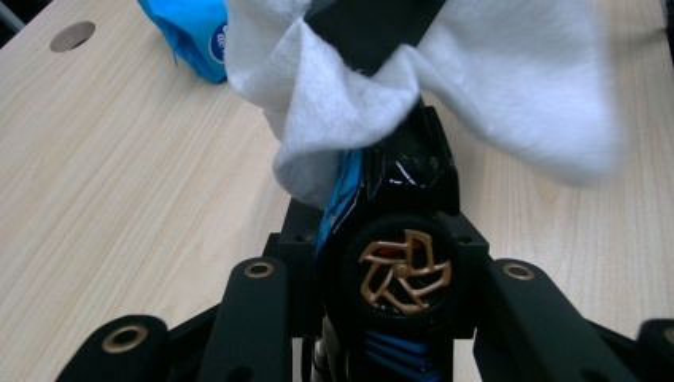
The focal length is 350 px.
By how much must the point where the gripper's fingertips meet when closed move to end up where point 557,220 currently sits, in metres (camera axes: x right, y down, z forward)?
(0.105, 0.008, 0.065)

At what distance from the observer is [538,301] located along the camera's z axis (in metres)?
0.06

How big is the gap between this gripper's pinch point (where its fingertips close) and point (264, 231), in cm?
10.6

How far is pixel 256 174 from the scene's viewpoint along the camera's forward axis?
0.23 m

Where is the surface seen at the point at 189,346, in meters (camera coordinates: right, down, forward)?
(-0.027, 0.029, 0.064)

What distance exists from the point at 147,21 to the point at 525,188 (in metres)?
0.37

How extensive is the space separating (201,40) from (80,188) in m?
0.14

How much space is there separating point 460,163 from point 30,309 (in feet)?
0.89

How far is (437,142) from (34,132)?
35.1 centimetres

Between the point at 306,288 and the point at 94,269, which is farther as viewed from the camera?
the point at 94,269

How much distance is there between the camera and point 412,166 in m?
0.07

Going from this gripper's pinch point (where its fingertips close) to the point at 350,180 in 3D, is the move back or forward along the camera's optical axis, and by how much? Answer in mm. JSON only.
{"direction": "back", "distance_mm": 38}

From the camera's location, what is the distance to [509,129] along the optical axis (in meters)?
0.09

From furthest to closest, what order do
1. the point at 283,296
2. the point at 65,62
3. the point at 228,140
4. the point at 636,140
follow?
the point at 65,62 → the point at 228,140 → the point at 636,140 → the point at 283,296

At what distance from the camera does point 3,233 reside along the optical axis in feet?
0.78

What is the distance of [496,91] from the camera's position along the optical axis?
9.2cm

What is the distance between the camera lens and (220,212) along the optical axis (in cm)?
21.7

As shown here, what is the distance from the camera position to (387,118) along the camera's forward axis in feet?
0.21

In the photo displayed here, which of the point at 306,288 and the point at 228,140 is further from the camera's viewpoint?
the point at 228,140

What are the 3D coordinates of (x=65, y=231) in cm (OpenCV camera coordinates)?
(-18.2, 2.7, 23.0)

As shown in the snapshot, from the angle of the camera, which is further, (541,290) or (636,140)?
(636,140)

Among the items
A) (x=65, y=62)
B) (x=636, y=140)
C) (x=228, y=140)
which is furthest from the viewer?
(x=65, y=62)

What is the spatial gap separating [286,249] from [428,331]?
0.04 metres

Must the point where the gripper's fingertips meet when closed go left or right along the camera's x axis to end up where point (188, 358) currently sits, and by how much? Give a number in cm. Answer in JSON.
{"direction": "left", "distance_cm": 3.7}

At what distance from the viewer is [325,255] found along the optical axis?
72 millimetres

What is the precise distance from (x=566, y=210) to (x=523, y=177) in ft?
0.09

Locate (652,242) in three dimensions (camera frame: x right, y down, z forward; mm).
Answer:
(153, 25, 166)
